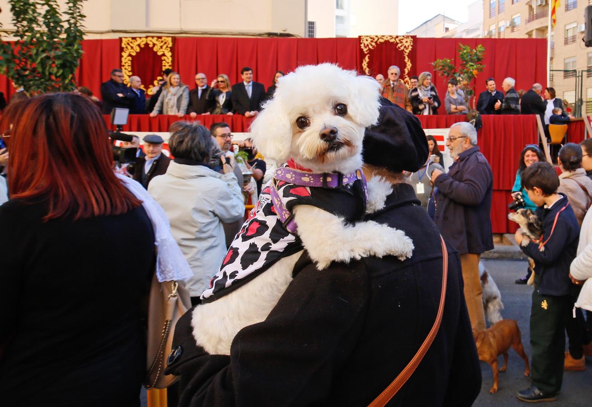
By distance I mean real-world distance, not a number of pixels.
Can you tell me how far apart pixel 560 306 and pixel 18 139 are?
3831mm

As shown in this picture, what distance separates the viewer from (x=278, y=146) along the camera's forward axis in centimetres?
171

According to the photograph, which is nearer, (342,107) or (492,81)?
(342,107)

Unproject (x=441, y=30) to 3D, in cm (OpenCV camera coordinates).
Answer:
(1762, -2087, 6231)

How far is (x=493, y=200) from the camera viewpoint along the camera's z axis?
34.9 feet

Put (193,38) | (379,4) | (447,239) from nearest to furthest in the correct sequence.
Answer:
1. (447,239)
2. (193,38)
3. (379,4)

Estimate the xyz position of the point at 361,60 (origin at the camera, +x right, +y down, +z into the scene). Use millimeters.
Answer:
(1831, -4023, 14477)

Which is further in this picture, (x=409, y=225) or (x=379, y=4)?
(x=379, y=4)

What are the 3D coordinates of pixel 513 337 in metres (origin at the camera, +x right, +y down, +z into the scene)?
(1.88, 1.16, 4.46)

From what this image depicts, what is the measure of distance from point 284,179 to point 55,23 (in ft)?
18.1

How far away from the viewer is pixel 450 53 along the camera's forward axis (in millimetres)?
14336

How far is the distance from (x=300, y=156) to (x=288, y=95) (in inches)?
8.4

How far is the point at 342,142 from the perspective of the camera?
168 cm

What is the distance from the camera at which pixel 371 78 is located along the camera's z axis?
1.90 metres

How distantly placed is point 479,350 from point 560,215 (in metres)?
1.28

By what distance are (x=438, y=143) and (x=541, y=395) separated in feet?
21.7

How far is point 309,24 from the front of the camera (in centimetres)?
4169

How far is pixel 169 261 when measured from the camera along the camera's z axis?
2.29m

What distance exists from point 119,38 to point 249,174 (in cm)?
1076

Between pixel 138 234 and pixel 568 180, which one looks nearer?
pixel 138 234

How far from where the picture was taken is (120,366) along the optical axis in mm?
2010

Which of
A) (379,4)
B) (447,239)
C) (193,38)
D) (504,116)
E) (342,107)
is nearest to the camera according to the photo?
(342,107)

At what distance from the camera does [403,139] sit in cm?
148
